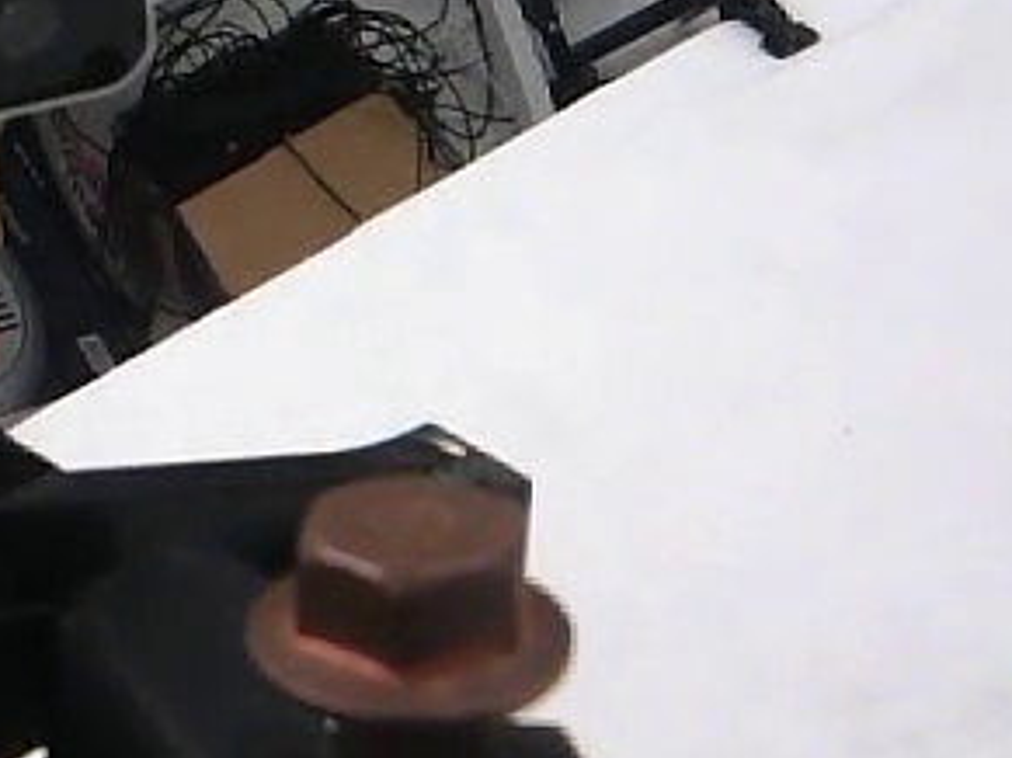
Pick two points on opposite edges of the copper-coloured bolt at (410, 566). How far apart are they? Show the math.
True size: about 1.5 cm
Edges: (410, 478), (410, 721)
Size in pixels = 721 - 478 = 243 px
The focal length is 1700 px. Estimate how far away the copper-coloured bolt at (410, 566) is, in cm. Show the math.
Depth = focal length * true size / size in pixels = 1700 * 1.5 / 243 = 10.5 cm
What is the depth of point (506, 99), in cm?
206.1
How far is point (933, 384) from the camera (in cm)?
57.7
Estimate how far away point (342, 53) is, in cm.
213.2
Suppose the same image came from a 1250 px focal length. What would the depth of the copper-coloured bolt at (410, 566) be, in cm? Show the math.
Depth = focal length * true size / size in pixels = 1250 * 1.5 / 243 = 7.7 cm
